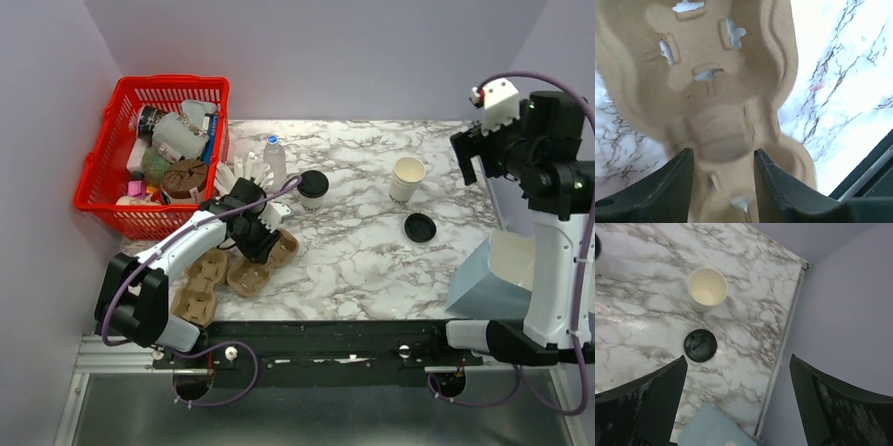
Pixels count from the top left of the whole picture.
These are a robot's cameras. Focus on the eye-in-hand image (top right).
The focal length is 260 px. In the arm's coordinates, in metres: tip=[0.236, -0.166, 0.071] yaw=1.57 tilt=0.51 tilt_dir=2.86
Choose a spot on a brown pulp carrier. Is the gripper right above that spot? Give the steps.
Brown pulp carrier: at (699, 59)
Spot straight below the gripper: (722, 154)
Error right in the image ≈ -0.009 m
Error up in the image ≈ 0.046 m
Image right, in the arm's axes = (cos(yaw), sin(yaw)) = (cos(1.57), sin(1.57)) = (0.001, 1.000)
Image up, in the arm's axes = (-sin(yaw), cos(yaw)) = (-1.000, 0.001)
Move = error right × image right + error up × image up = -0.009 × (0.001, 1.000) + 0.046 × (-1.000, 0.001) = (-0.046, -0.009) m
Goal = tip + move = (0.236, -0.166) + (-0.046, -0.009) = (0.190, -0.175) m
Distance to move = √((-0.046)² + (-0.009)²) = 0.047 m
Lined up (within 0.02 m)? 0.047 ≥ 0.02, so no
